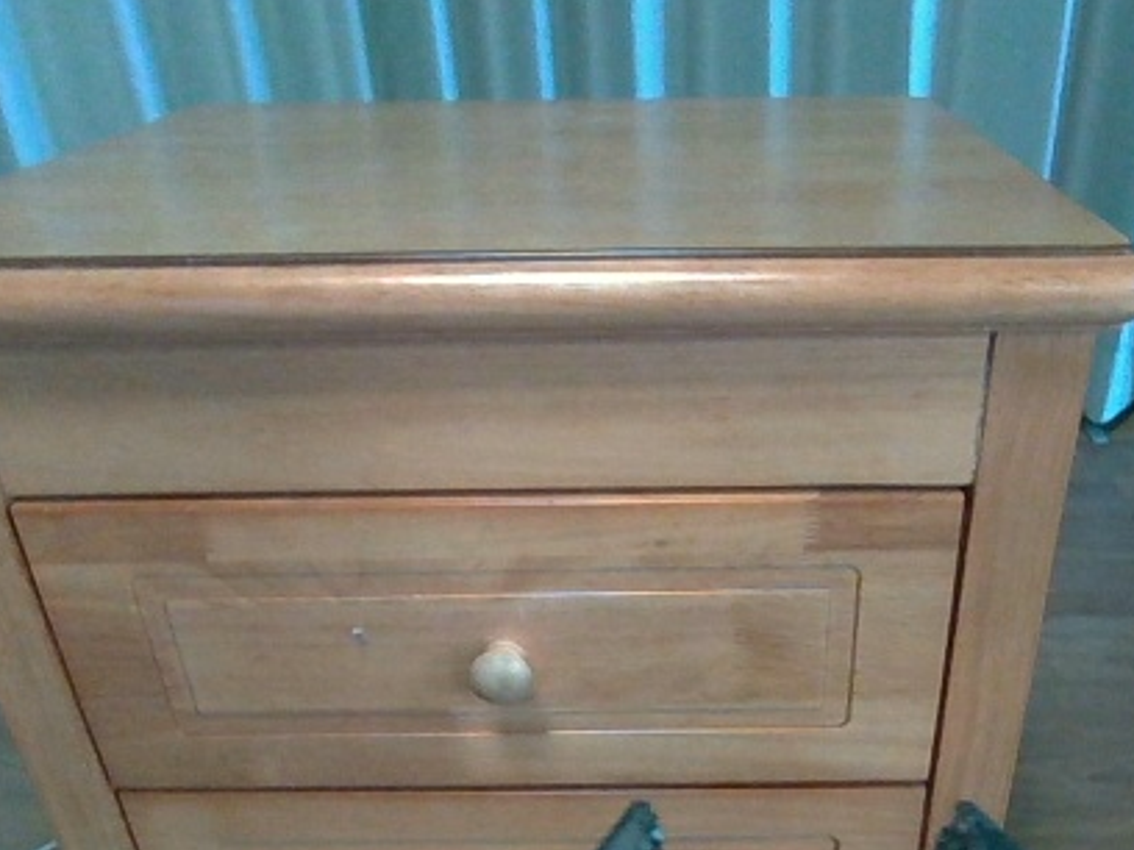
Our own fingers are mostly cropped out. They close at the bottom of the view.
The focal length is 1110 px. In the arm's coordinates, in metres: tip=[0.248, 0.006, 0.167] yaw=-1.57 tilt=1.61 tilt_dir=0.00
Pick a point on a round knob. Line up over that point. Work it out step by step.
Round knob: pixel (504, 679)
Where the gripper would land: below the image
Error right in the image ~ -0.090 m
Error up in the image ~ 0.311 m
Image right, in the arm's axes = (cos(yaw), sin(yaw)) = (cos(-1.57), sin(-1.57)) = (0.001, -1.000)
Image up, in the arm's axes = (-sin(yaw), cos(yaw)) = (1.000, 0.001)
Move = error right * image right + error up * image up = -0.090 * (0.001, -1.000) + 0.311 * (1.000, 0.001) = (0.311, 0.090) m
Goal = tip + move = (0.248, 0.006) + (0.311, 0.090) = (0.559, 0.096) m
Distance to move = sqrt(0.311**2 + 0.090**2) = 0.324 m
Already lined up (within 0.02 m)? 0.324 >= 0.02, so no
